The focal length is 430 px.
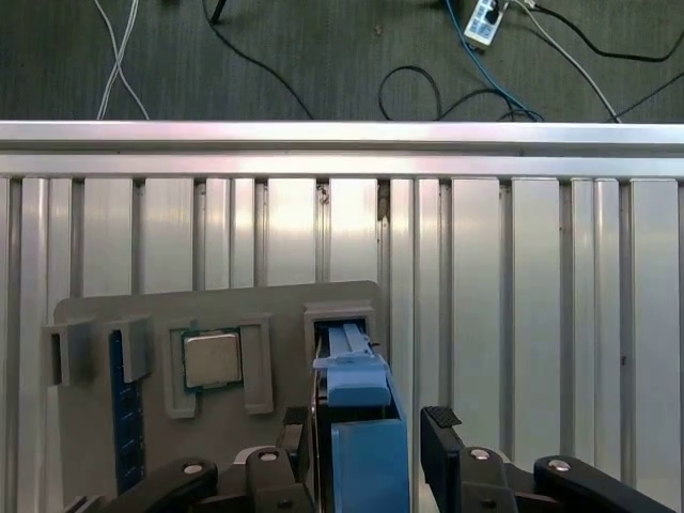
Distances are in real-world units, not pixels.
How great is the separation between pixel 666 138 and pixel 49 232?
410mm

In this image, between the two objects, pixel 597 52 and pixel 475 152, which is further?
pixel 597 52

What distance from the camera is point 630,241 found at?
0.918 ft

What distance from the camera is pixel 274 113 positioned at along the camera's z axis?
3.698 feet

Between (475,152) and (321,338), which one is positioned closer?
(321,338)

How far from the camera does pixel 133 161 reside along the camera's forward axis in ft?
0.905

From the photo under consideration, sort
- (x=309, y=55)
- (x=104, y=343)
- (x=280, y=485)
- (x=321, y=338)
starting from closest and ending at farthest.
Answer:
1. (x=280, y=485)
2. (x=321, y=338)
3. (x=104, y=343)
4. (x=309, y=55)

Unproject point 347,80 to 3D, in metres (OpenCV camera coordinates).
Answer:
(0.023, -0.483, 1.130)

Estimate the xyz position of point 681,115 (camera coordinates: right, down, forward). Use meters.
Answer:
(0.938, -0.399, 1.150)

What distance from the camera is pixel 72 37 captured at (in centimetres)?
112.9

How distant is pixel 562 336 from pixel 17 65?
4.727ft

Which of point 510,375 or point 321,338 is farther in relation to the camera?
point 510,375

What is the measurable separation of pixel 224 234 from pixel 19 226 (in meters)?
0.137

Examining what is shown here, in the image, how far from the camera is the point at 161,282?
0.899 feet

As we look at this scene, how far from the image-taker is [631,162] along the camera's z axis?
27.8 cm

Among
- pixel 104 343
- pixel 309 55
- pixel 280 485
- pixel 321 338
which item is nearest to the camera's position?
pixel 280 485

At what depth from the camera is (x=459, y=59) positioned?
44.64 inches

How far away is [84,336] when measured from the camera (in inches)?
10.09

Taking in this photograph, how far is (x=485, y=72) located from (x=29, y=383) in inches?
47.36

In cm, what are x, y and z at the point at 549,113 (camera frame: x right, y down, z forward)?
(57.0, -39.9, 113.8)

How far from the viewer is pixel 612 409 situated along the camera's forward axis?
0.275m

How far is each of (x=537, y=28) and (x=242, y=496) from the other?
1.369m

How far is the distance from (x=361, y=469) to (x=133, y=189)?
23.9 cm
